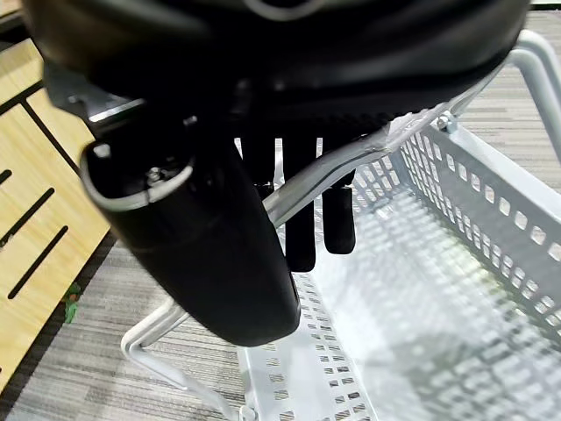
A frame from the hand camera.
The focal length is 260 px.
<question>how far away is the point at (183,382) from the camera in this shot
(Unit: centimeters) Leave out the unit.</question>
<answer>18.6</answer>
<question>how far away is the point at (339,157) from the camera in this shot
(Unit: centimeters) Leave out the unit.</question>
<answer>9.2</answer>
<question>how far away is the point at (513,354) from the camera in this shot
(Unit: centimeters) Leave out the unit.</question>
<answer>26.7</answer>
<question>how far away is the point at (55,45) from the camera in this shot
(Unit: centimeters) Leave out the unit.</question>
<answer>4.4</answer>
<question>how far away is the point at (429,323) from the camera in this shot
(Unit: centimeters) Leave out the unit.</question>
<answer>32.9</answer>
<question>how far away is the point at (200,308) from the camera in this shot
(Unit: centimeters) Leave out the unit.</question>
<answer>7.3</answer>
